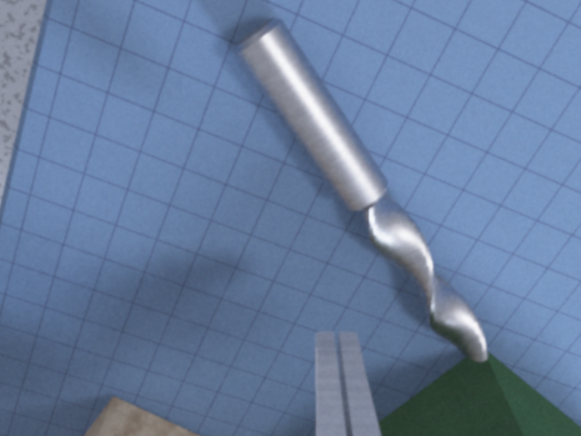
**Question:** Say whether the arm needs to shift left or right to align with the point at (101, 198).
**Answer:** left

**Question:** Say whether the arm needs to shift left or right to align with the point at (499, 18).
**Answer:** right

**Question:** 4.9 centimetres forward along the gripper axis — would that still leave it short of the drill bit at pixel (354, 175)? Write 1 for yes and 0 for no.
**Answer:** 0

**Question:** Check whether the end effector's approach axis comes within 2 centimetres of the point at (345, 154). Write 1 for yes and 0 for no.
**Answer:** 0

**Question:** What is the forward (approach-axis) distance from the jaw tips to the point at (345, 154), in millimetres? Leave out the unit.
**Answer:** 26

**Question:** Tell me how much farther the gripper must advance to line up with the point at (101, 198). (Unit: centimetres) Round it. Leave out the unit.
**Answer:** 4

